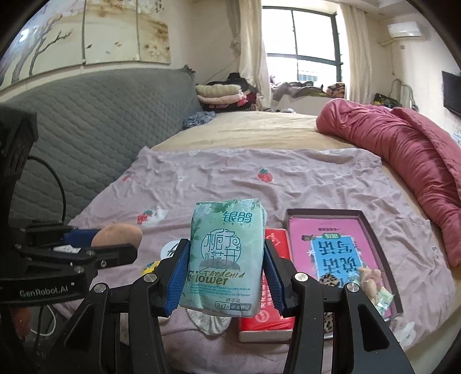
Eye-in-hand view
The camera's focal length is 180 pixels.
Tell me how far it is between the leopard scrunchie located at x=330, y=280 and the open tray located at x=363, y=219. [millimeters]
232 millimeters

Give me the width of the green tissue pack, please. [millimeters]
44 millimeters

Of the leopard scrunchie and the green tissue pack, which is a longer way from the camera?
the leopard scrunchie

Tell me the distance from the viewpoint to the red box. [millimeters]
179 millimeters

